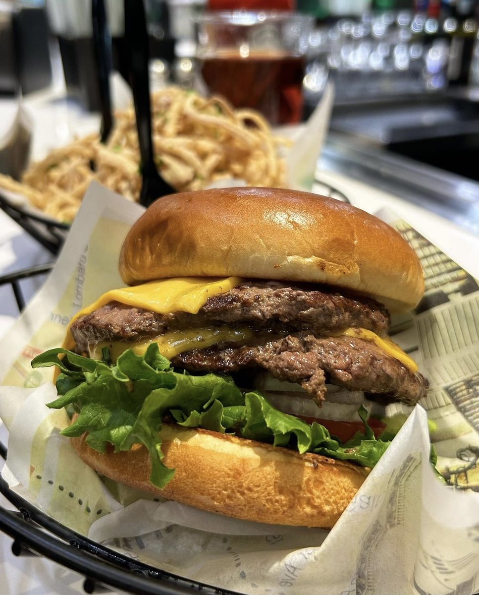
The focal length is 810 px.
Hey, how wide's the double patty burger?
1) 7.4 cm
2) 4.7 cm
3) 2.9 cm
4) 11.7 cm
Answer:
4) 11.7 cm
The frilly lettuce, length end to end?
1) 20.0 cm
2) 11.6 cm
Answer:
2) 11.6 cm
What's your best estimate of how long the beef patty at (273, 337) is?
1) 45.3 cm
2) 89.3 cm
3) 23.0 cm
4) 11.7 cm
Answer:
4) 11.7 cm
